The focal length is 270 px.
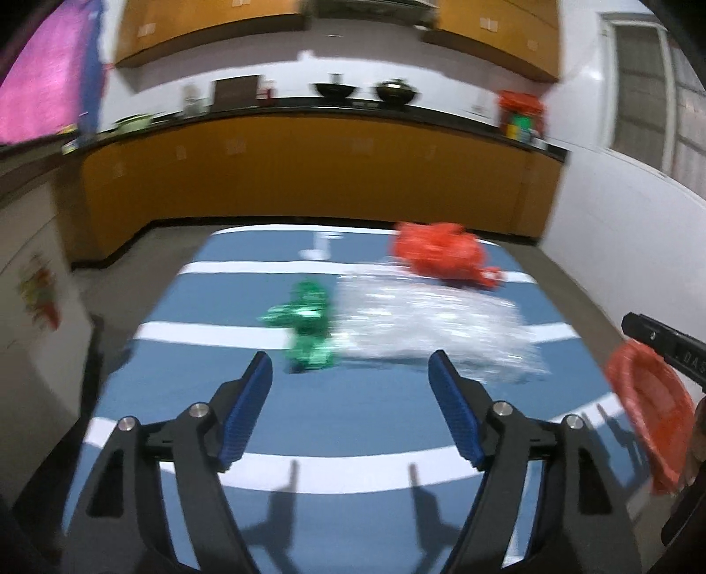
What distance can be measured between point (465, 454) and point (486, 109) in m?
2.406

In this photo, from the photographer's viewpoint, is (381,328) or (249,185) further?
(249,185)

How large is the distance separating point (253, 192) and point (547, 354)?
1.640 metres

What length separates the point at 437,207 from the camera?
160.7 centimetres

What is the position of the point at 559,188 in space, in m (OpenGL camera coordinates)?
(1.532, 0.749, -1.484)

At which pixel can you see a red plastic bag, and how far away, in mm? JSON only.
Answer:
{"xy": [442, 256], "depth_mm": 329}

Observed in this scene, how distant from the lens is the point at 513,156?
138.5 centimetres

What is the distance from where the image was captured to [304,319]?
0.230 meters

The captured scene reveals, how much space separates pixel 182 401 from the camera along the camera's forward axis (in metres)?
0.169

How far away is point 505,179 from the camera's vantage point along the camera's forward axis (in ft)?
4.851

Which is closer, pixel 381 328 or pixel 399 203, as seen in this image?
pixel 381 328

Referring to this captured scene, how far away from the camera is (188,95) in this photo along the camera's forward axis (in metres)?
1.292

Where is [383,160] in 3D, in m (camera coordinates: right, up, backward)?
(0.171, 0.743, -1.434)

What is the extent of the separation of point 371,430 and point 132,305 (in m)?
1.272

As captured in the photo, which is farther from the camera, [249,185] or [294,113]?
[249,185]

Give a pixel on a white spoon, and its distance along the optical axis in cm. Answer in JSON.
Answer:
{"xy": [320, 247], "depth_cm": 39.3}

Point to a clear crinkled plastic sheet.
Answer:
(433,327)

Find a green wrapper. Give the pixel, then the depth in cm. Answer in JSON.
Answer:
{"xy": [308, 323], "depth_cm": 23.0}

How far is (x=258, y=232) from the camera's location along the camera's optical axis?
0.423 metres

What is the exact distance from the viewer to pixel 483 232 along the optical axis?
177.1cm

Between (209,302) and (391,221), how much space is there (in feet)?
4.941

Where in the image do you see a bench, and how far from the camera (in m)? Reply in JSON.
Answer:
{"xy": [353, 420], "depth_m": 0.180}
